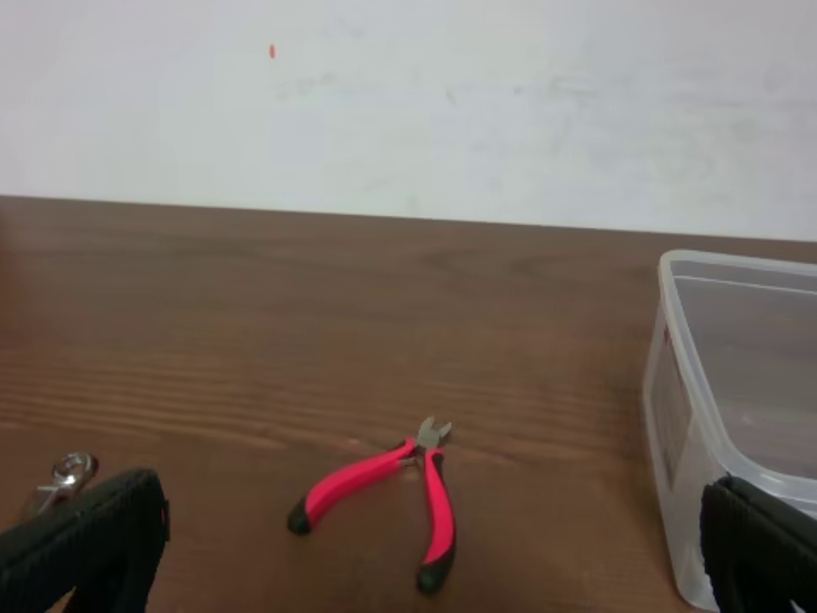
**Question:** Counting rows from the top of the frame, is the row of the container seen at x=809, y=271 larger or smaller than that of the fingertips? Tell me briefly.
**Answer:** The row number is smaller for the container seen at x=809, y=271.

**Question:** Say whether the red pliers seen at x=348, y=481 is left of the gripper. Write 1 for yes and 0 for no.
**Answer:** 1

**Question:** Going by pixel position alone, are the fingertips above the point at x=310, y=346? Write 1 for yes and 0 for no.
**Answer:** 0.

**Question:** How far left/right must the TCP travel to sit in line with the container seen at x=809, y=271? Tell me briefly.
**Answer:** It's 226 millimeters to the right.

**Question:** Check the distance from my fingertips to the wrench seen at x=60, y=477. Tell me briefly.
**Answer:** 289 millimeters, roughly.

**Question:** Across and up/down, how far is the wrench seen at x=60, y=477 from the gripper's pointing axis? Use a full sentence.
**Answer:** Move the gripper 201 millimeters to the left and 139 millimeters down.

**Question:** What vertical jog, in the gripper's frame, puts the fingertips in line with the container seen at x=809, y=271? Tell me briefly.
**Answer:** It's 53 millimeters down in the gripper's frame.

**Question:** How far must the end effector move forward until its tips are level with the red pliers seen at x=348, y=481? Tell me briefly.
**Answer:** That'd be 153 millimeters.

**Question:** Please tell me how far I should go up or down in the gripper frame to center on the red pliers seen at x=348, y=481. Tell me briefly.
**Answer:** Go 140 millimeters down.

